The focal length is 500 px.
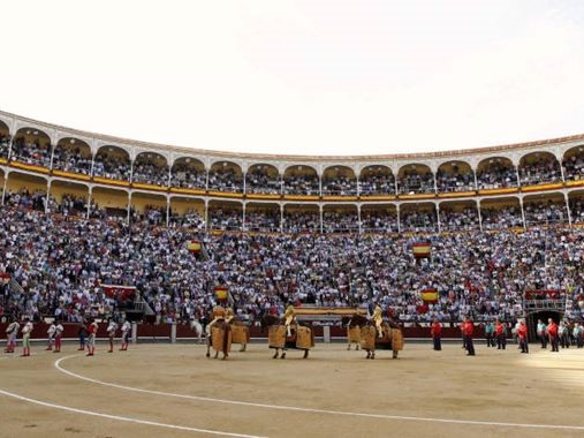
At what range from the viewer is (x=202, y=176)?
5038 centimetres

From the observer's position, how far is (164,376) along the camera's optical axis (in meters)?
12.1

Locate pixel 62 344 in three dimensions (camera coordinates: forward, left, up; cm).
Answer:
(2772, 1286, -701)

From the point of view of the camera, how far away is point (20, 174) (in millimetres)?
41212

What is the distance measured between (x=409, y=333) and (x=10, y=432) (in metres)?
32.1

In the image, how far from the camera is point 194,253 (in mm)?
43301

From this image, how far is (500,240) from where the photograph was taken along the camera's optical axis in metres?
43.0

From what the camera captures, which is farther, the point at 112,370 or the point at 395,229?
the point at 395,229

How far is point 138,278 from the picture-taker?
35.9 metres

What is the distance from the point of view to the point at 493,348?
26.6 meters

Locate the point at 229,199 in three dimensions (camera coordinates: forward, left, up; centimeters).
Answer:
(4830, 602, 183)

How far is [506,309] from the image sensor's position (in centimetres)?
3479

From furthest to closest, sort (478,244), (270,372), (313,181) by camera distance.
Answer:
(313,181)
(478,244)
(270,372)

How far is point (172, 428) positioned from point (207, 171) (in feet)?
143

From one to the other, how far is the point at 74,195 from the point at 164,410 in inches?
1648

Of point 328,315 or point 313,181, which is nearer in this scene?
point 328,315

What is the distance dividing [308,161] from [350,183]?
5139 millimetres

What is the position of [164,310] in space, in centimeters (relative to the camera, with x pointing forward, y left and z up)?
(3434, 882, -630)

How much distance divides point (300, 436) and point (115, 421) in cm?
251

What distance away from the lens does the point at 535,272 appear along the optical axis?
3757 centimetres

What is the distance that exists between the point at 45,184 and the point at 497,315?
37665 millimetres

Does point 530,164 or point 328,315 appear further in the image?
point 530,164

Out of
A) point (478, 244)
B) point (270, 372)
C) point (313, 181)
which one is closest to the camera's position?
point (270, 372)
